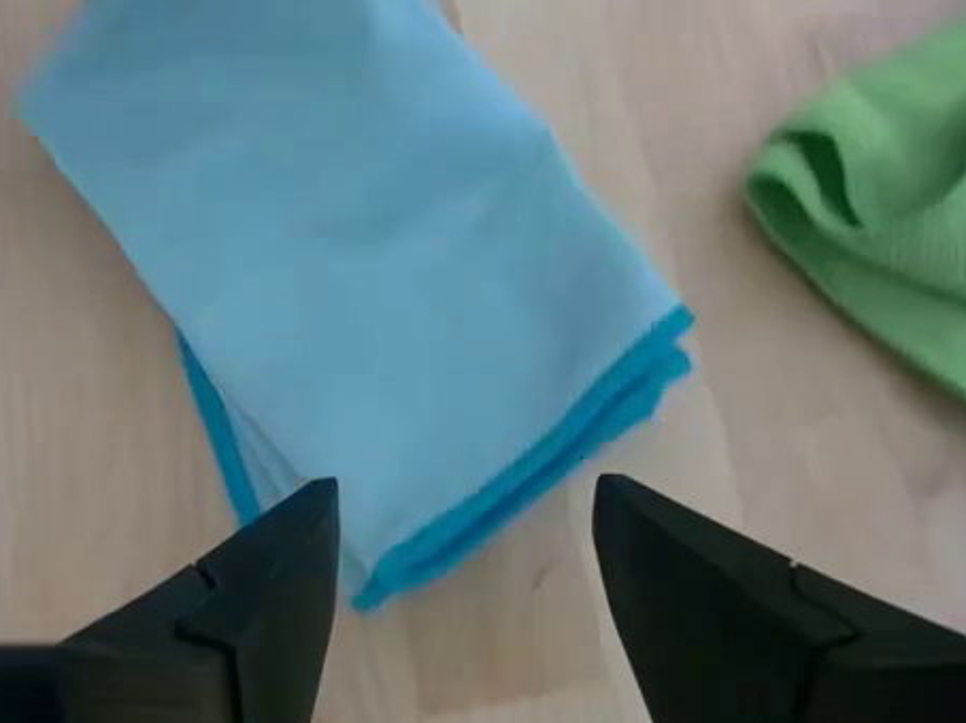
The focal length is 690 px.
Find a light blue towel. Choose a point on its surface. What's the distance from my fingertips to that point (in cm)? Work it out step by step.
Where the fingertips would meet: at (465, 503), depth ≈ 10.9 cm
Light blue towel: at (430, 320), depth ≈ 17.6 cm
Forward = object depth − fingertip depth = 17.6 − 10.9 = 6.7 cm
Right of the fingertips ≈ -0.2 cm
Down from the fingertips ≈ -3.5 cm
Total distance = √(forward² + right² + down²) = √(6.7² + (-0.2)² + (-3.5)²) = 7.6 cm
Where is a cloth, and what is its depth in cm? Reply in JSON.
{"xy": [913, 183], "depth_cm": 18.6}
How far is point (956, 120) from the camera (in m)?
0.194
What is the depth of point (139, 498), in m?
0.174
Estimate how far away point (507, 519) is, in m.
0.171
